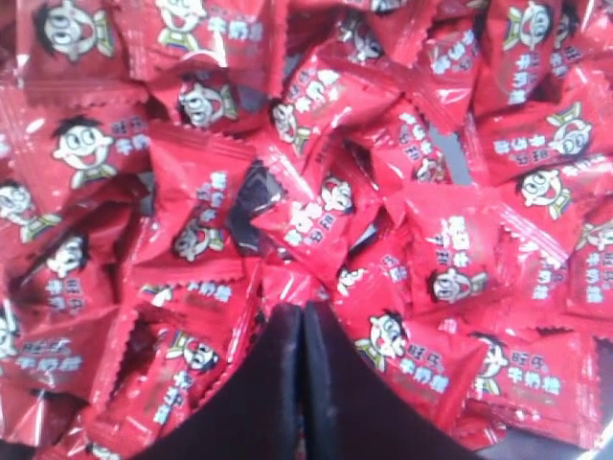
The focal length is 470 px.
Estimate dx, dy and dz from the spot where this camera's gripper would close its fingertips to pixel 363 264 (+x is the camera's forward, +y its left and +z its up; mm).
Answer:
(10, -17, 17)

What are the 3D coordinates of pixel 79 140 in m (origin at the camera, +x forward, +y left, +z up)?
(0.114, 0.054, 0.017)

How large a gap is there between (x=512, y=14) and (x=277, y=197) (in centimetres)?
7.8

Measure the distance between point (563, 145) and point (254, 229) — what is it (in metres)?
0.092

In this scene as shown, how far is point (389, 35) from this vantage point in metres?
0.123

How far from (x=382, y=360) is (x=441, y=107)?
0.073 metres

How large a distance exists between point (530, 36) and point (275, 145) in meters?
0.074

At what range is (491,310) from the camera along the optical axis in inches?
5.60

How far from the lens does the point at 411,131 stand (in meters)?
0.134

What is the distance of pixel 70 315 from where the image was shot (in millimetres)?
119

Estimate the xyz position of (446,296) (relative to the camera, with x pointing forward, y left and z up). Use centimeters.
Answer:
(13.0, -3.9, -2.4)

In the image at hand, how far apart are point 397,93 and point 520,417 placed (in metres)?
0.096

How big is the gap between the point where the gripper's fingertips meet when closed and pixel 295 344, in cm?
2.7

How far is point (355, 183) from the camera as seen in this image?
0.134 meters

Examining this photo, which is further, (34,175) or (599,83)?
(599,83)

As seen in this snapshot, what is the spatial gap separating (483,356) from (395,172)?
2.09 inches

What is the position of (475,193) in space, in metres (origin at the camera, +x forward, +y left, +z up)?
(0.127, -0.046, 0.005)

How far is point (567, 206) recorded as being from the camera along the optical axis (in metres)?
0.140

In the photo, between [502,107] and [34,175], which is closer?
[34,175]

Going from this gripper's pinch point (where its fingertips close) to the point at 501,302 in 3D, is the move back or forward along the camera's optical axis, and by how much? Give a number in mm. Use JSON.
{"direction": "forward", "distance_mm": 22}

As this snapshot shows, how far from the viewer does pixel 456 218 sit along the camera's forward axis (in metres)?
0.126

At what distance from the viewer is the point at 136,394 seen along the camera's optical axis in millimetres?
126

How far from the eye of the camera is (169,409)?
0.127m

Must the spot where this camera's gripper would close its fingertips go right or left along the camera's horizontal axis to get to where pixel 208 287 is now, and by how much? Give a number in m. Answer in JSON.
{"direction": "left", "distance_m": 0.026}
